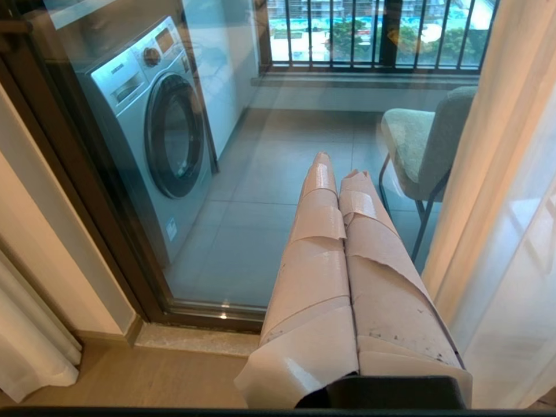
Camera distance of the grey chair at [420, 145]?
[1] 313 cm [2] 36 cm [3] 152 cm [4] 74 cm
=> 4
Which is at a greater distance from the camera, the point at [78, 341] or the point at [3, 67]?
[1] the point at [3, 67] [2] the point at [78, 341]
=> 2
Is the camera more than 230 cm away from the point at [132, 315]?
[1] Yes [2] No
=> 2
